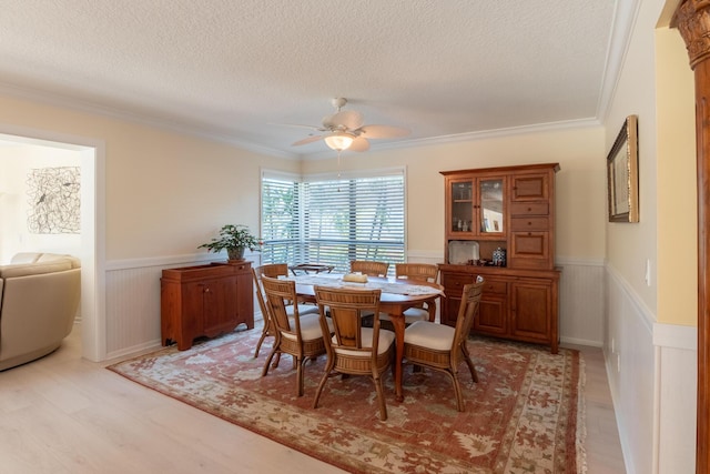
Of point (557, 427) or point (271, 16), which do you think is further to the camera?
point (557, 427)

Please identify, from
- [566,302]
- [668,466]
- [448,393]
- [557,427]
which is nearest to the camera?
[668,466]

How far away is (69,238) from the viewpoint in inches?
195

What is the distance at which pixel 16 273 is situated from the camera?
343 centimetres

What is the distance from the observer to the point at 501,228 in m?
4.18

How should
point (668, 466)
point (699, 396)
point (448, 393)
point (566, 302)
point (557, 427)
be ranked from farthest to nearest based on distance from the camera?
point (566, 302) > point (448, 393) > point (557, 427) > point (668, 466) > point (699, 396)

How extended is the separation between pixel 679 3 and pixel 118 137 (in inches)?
175

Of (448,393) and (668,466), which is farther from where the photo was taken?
(448,393)

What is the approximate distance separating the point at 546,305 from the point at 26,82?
17.2ft

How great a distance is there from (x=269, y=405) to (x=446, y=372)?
1.37 m

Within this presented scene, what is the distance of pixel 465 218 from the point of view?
446 centimetres

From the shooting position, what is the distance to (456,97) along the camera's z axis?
131 inches

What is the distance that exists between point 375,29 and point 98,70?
7.12 feet

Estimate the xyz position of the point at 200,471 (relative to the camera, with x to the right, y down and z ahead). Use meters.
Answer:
(-0.87, 1.32, 2.03)

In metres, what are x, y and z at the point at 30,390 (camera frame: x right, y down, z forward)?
(-2.69, 1.27, 2.99)

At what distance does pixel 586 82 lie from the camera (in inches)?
119

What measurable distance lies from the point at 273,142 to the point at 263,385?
11.1 ft

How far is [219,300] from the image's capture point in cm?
430

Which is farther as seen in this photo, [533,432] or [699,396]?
[533,432]

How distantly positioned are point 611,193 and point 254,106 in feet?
10.9

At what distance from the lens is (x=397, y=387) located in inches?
111

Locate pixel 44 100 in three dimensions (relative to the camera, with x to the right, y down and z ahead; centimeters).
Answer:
(-280, -123, 326)

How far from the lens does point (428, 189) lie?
16.5 ft
